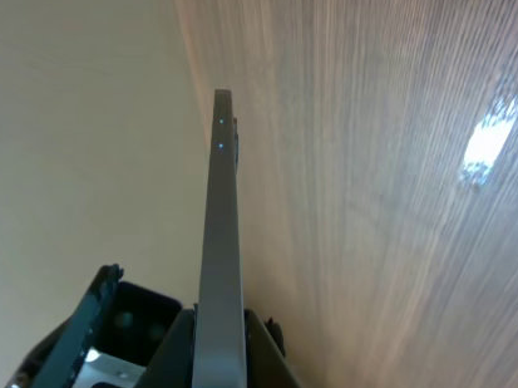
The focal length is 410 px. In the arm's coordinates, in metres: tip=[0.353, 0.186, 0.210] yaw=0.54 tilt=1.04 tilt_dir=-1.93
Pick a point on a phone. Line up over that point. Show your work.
Phone: at (221, 205)
Spot straight below the gripper: right of the picture
Gap right in the picture ≈ -0.022 m
Gap up in the picture ≈ 0.010 m
Picture right, in the arm's axes = (cos(yaw), sin(yaw)) = (cos(0.54), sin(0.54)) = (0.858, 0.514)
Picture up, in the arm's axes = (-sin(yaw), cos(yaw)) = (-0.514, 0.858)
Move = gap right · picture right + gap up · picture up = -0.022 · (0.858, 0.514) + 0.010 · (-0.514, 0.858) = (-0.024, -0.003) m
Goal = tip + move = (0.353, 0.186) + (-0.024, -0.003) = (0.329, 0.183) m
Length of the move = √((-0.024)² + (-0.003)²) = 0.024 m
Lined up already (within 0.02 m)? 0.024 ≥ 0.02, so no
